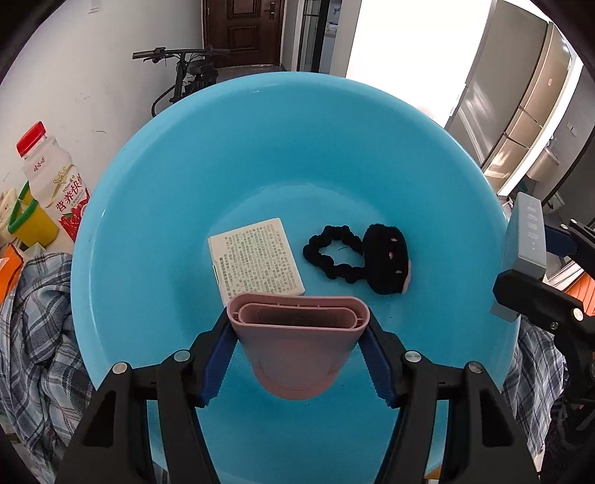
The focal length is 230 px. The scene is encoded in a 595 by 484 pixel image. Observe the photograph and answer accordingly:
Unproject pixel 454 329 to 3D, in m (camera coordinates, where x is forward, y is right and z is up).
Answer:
(0.146, 0.128, -0.063)

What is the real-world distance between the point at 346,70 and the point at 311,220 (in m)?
1.373

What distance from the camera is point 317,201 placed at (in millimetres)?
241

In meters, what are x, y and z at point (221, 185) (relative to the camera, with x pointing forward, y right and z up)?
(0.200, -0.071, 0.062)

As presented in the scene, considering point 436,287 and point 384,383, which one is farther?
point 436,287

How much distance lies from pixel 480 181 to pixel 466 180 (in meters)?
0.014

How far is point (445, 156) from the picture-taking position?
0.156 metres

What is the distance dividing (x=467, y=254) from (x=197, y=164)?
24.0 centimetres

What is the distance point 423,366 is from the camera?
6.4 centimetres

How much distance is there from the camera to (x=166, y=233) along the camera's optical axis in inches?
6.38

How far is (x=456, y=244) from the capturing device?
166mm

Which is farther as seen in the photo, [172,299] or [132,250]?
[172,299]

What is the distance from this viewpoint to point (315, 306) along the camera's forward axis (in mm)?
102

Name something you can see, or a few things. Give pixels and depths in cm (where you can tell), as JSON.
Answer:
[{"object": "black scrunchie", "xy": [353, 257], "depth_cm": 22.8}, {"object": "red-capped drink bottle", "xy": [52, 179]}, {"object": "blue basin", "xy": [156, 179], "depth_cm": 14.2}, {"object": "cream printed box", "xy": [257, 257], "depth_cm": 16.1}]

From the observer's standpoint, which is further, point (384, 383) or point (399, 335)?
point (399, 335)

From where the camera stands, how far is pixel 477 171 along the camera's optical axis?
14.2 cm

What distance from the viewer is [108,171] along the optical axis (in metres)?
0.110

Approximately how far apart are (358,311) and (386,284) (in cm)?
11.6
